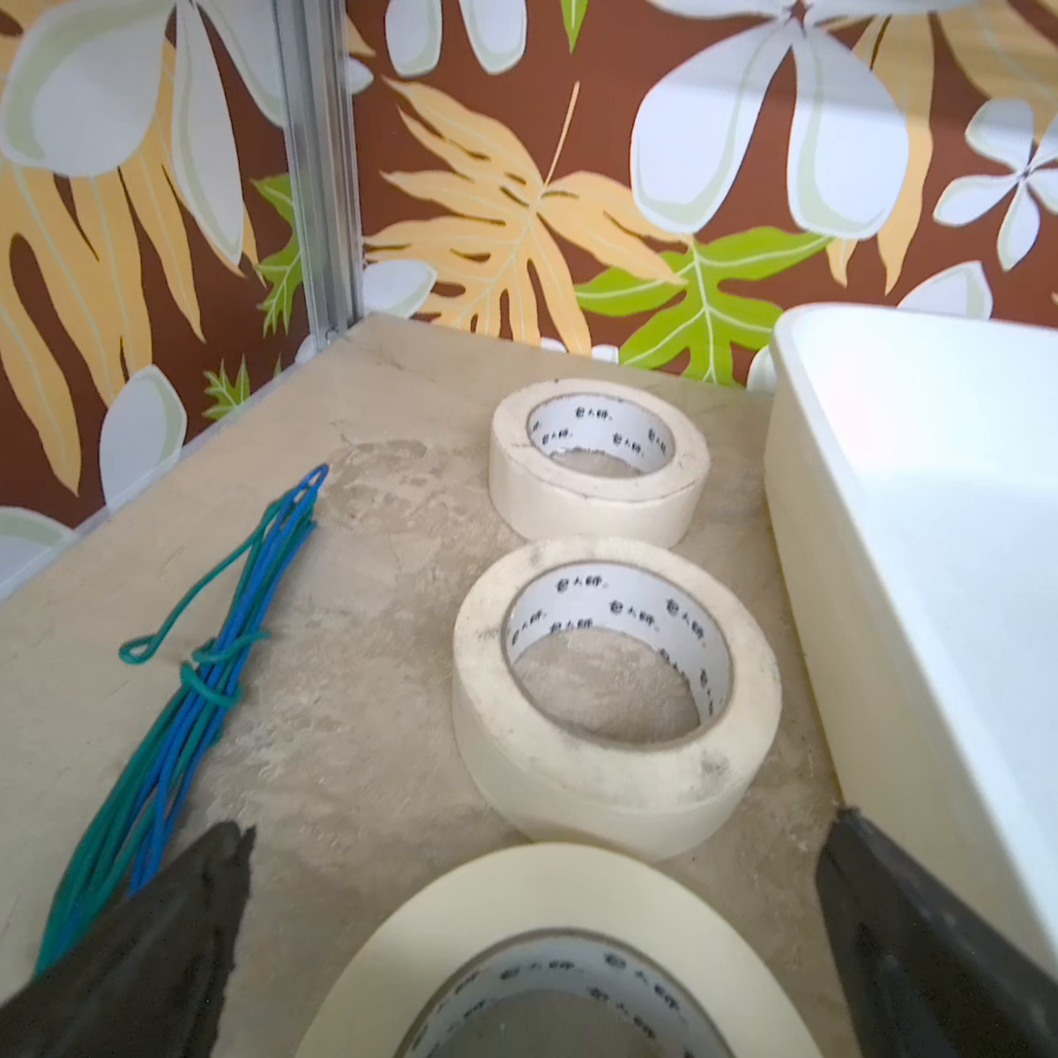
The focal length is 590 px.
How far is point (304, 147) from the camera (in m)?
0.44
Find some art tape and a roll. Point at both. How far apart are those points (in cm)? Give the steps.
Art tape: pixel (574, 920), depth ≈ 14.3 cm
Roll: pixel (574, 413), depth ≈ 35.1 cm
Gap across the image ≈ 15.0 cm
Depth gap = 35.1 - 14.3 = 20.8 cm
Straight-line distance = √(gap across the image² + depth gap²) = √(15.0² + 20.8²) = 25.6 cm
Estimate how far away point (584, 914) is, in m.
0.14
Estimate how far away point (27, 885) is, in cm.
16.7
